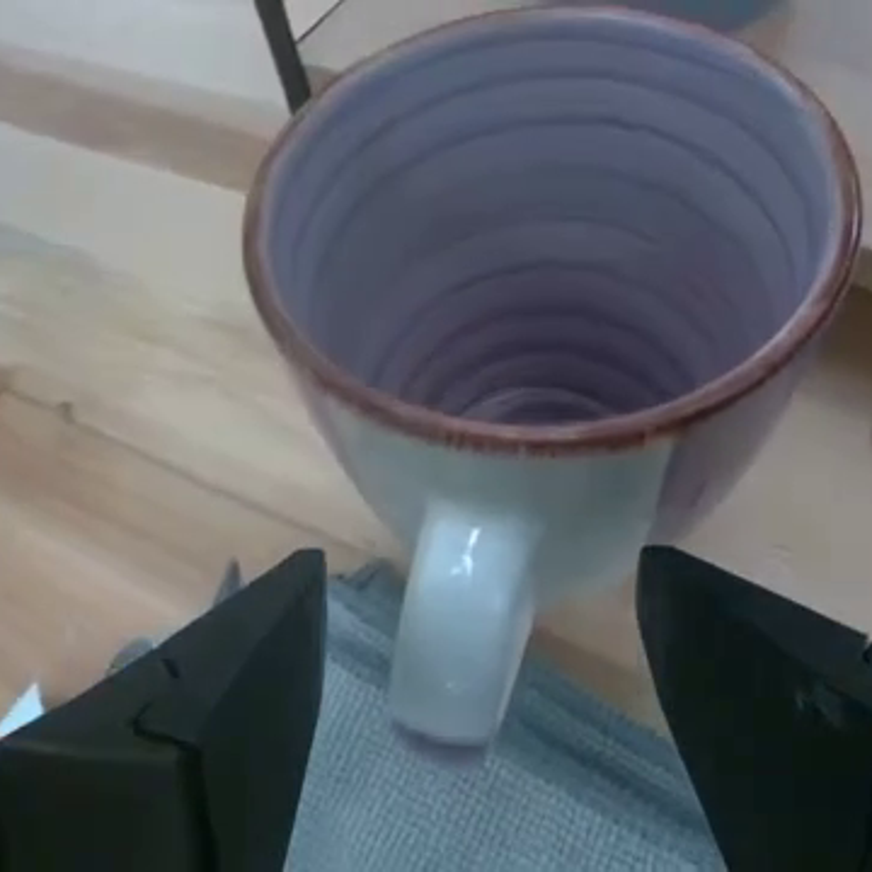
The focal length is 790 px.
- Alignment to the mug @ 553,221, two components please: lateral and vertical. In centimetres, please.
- right by 2 centimetres, up by 4 centimetres
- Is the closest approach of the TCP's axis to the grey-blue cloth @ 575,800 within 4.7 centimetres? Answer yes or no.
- no
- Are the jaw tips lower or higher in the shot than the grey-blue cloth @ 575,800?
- higher
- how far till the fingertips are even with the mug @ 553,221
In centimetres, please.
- about 7 centimetres
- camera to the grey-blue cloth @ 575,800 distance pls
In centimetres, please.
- about 15 centimetres
